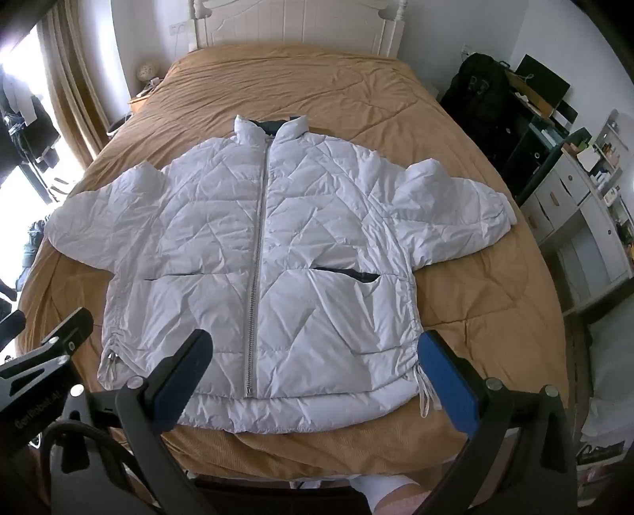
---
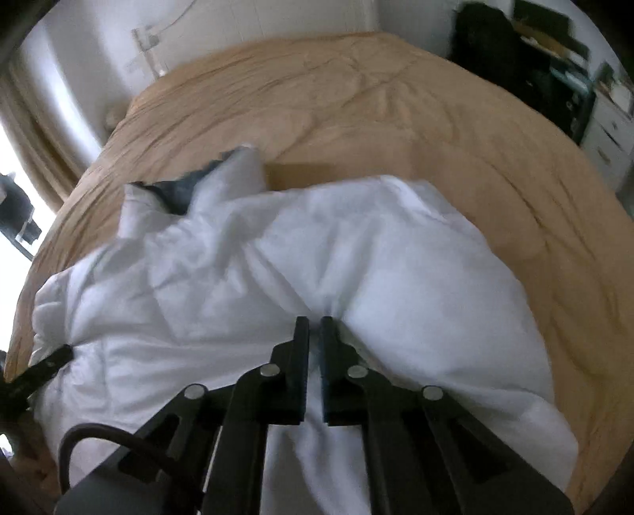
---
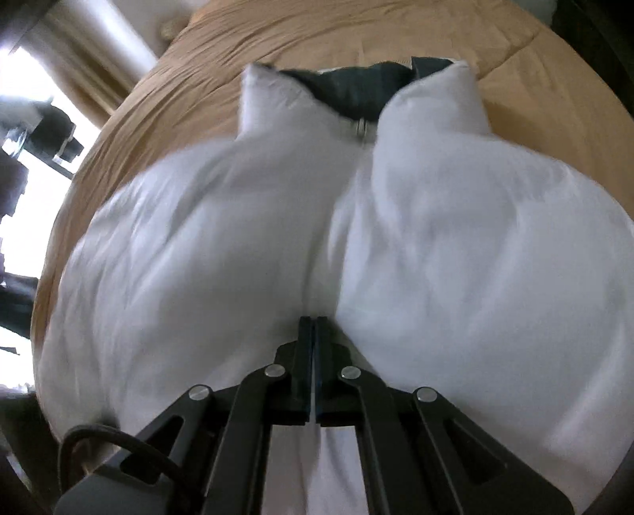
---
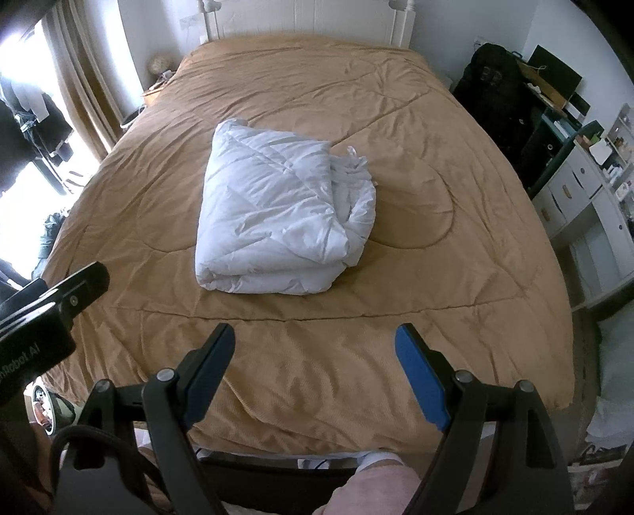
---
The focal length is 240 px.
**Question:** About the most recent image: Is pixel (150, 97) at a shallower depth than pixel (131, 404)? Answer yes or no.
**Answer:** No.

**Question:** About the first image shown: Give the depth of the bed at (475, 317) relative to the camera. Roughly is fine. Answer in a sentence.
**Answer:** From where the picture was taken, the bed at (475, 317) is about 17 in away.

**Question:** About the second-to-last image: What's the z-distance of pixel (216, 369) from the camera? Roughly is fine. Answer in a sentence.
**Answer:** The depth of pixel (216, 369) is 4 in.

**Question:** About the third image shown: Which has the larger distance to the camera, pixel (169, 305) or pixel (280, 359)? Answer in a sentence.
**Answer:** Measured from the camera, the farther of pixel (169, 305) and pixel (280, 359) is pixel (169, 305).

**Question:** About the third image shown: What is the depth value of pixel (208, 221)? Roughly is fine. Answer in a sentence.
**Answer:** The camera sees pixel (208, 221) at a depth of 5 in.

